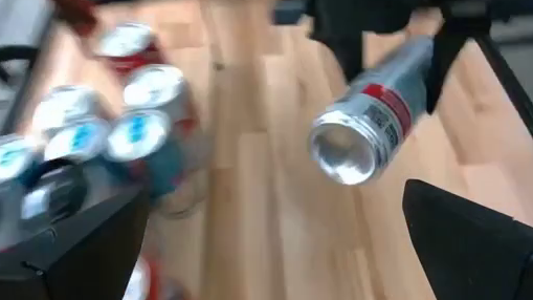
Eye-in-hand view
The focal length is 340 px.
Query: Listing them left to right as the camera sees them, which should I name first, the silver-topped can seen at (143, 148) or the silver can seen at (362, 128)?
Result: the silver-topped can
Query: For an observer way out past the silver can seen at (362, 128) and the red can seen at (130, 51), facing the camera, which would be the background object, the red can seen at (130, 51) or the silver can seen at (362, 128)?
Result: the silver can
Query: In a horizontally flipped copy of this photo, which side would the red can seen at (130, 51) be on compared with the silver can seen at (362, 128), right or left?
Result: right
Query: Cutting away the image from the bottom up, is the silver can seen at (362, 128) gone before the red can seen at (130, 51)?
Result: yes
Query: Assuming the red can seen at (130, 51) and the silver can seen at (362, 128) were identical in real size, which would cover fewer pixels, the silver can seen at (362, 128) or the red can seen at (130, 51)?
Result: the red can
